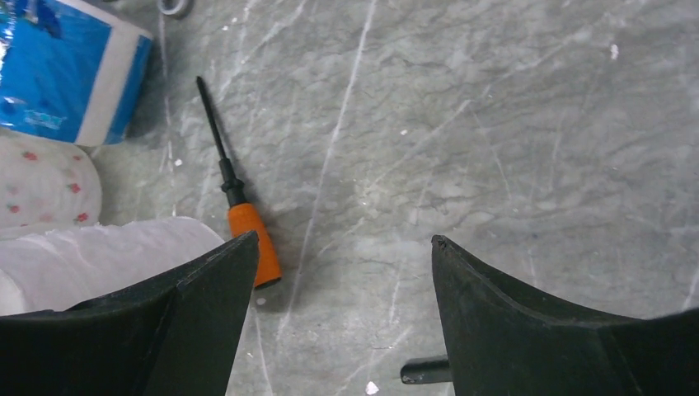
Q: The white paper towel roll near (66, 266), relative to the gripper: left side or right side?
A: Left
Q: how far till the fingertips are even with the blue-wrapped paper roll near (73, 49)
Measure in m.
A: Around 0.156 m
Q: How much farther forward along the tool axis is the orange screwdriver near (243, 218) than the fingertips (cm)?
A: Around 7.7 cm
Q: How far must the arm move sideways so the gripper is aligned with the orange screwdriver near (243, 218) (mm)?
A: Left by 78 mm
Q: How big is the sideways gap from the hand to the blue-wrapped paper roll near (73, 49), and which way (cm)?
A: Left by 19.3 cm
